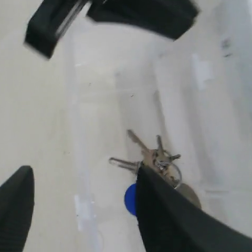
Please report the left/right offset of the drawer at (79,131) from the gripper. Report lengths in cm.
left: 1.0
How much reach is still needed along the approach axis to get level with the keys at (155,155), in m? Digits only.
0.214
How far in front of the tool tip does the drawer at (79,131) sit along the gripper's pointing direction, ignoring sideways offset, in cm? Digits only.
22.3
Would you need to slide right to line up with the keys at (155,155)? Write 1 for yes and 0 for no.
1
